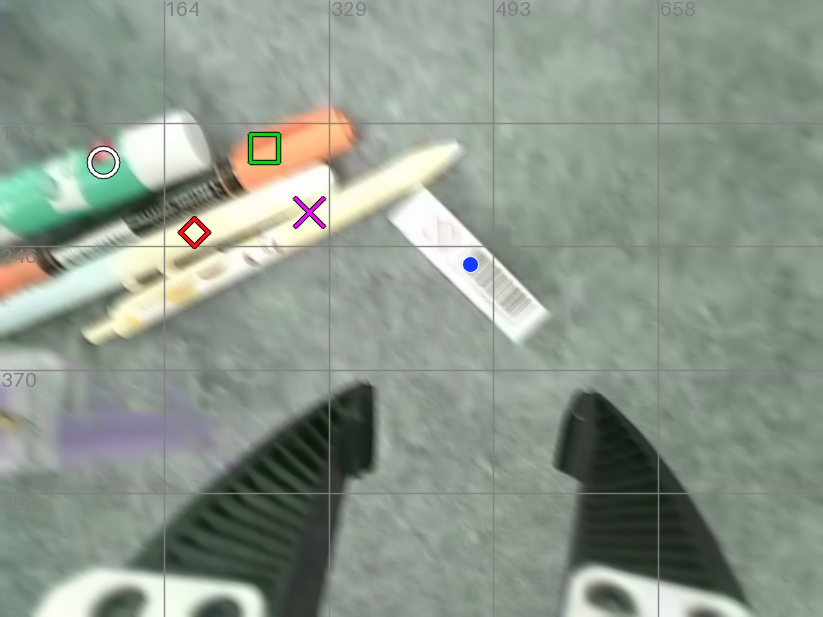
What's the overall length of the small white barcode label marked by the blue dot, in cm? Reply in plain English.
About 5.8 centimeters, I think.
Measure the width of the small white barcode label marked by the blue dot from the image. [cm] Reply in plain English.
Something like 1.6 centimeters.
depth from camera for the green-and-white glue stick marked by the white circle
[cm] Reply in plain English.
The depth is 18.1 centimeters.
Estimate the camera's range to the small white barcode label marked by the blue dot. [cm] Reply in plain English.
It's about 18.5 centimeters away.
